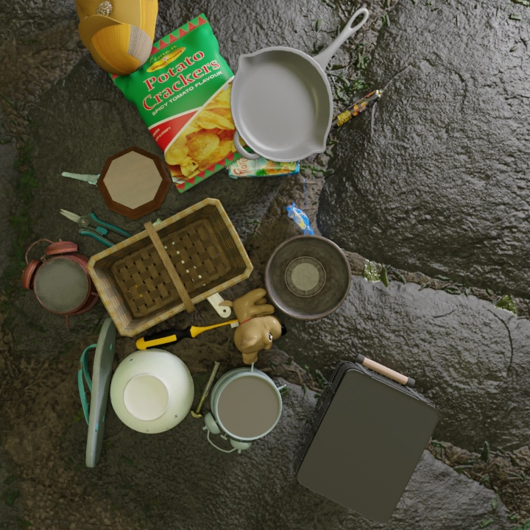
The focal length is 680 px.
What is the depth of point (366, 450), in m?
1.066
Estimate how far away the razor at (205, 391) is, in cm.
120.9
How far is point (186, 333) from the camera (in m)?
1.196
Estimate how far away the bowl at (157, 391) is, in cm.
119.7
